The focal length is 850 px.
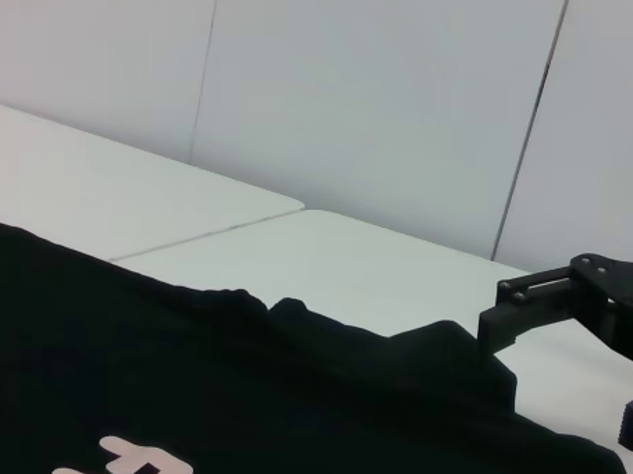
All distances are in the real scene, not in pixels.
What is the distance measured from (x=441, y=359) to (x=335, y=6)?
50.6cm

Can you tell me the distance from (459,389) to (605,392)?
0.141m

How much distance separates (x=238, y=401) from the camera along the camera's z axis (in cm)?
43.6

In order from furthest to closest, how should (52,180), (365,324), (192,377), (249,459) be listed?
(52,180) > (365,324) > (192,377) > (249,459)

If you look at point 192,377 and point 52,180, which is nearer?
point 192,377

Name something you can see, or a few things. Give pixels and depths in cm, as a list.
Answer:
- shirt (191, 431): 39.8 cm

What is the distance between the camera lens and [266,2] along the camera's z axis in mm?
913

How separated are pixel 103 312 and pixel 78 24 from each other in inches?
23.51

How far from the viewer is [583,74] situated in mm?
800

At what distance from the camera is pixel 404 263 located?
2.533 feet

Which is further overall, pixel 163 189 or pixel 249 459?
pixel 163 189

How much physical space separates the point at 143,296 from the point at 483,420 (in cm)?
22.5

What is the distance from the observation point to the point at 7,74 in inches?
41.16

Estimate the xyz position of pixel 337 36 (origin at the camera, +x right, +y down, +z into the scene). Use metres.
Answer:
(0.022, -0.210, 0.892)

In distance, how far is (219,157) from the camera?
3.183 ft

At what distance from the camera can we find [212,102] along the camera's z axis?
3.149ft

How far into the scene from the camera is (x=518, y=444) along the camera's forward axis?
442mm

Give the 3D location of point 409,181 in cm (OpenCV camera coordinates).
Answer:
(9.7, -5.8, 88.7)
